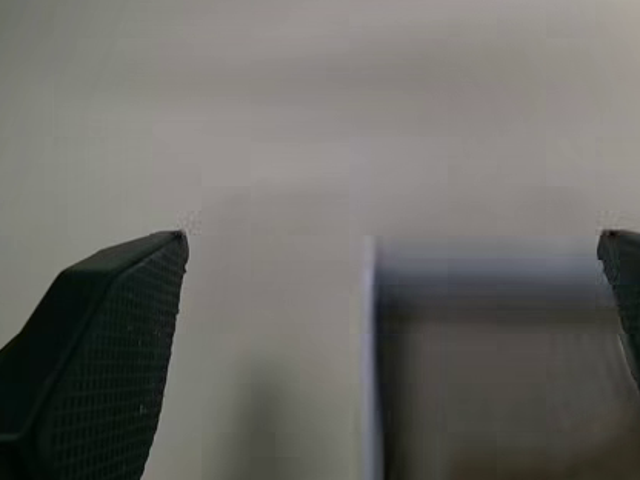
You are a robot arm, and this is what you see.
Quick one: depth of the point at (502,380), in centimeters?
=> ~13.4 cm.
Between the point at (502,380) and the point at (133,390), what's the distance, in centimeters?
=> ~8.6 cm.
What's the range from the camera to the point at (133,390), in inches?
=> ~3.1 in.
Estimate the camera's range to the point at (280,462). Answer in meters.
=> ~0.120 m.
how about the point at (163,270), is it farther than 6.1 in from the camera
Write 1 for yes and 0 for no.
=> 0
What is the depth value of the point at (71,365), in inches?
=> ~2.5 in.
